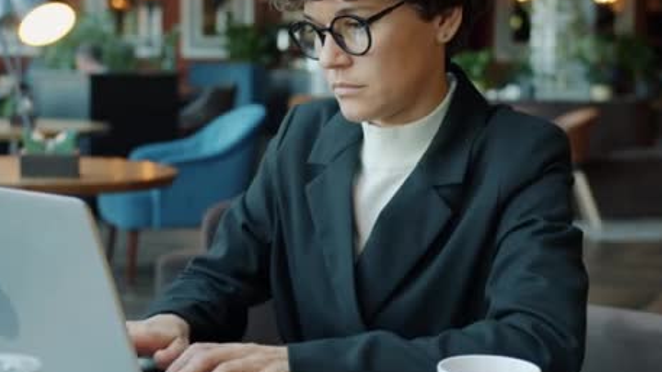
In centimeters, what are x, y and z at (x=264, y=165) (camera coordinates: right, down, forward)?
(-10, -3, 165)

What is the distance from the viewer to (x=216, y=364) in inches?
45.6

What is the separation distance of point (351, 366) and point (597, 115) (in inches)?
301

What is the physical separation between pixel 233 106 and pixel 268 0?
11.5 meters

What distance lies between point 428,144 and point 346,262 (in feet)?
0.66

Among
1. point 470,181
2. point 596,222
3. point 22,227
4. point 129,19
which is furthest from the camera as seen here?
point 129,19

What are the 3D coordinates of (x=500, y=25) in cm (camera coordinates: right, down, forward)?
(306, -290, 1953)

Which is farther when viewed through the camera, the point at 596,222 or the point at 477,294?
the point at 596,222

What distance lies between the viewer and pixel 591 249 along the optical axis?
701 cm

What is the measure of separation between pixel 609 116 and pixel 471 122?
7728mm

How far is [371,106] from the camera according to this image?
1.38m

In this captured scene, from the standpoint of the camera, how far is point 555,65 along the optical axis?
9377 mm

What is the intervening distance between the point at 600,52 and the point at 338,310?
8112 mm

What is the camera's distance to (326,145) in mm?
1584

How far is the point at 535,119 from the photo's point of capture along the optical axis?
151cm

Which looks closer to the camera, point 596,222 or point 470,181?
point 470,181

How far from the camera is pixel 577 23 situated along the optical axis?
9.30 meters

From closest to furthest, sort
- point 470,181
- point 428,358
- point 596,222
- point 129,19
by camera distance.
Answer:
point 428,358, point 470,181, point 596,222, point 129,19

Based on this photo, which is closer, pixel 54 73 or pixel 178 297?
pixel 178 297

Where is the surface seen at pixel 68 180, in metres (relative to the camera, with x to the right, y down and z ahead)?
(-1.00, -0.02, 4.14)

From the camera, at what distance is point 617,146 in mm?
9060

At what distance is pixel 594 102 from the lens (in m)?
8.87

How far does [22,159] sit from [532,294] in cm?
315
